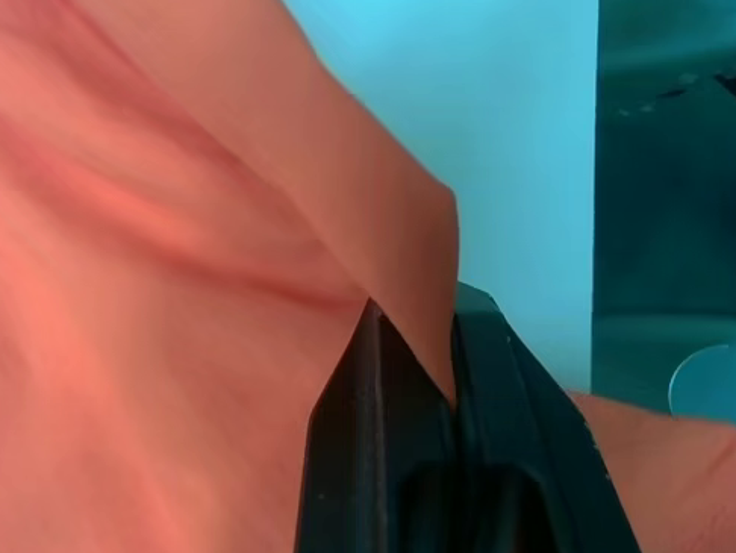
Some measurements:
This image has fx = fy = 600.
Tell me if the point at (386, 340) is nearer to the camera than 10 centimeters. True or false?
True.
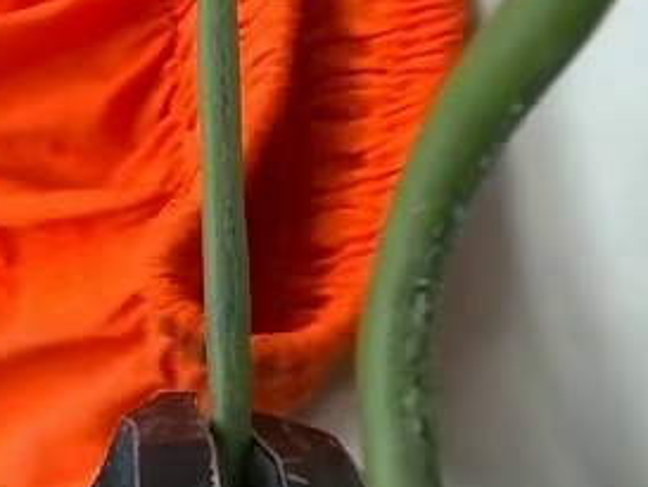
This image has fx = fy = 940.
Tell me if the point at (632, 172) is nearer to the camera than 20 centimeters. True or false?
True.
